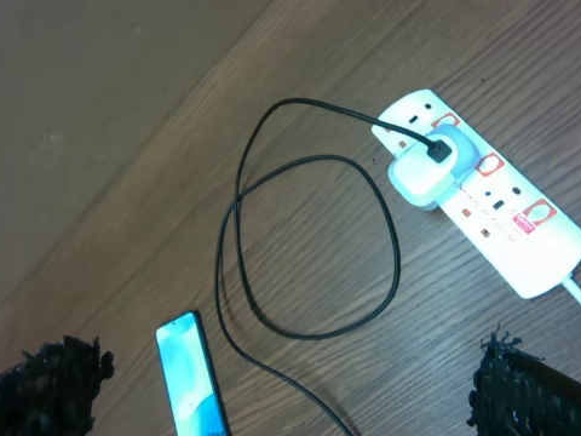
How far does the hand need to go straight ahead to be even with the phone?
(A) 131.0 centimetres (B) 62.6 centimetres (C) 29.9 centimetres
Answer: (C) 29.9 centimetres
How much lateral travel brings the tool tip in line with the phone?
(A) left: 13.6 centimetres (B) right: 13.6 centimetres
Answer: (A) left: 13.6 centimetres
